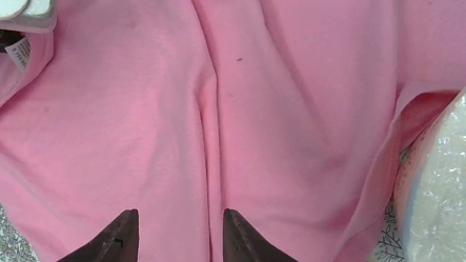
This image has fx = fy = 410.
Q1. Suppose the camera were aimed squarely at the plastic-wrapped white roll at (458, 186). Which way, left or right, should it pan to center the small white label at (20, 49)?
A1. left

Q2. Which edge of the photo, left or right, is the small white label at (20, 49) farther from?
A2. right

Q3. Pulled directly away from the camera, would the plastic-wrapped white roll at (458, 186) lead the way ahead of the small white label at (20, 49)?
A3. no

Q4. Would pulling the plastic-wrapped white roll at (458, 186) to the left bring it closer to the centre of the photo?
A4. yes

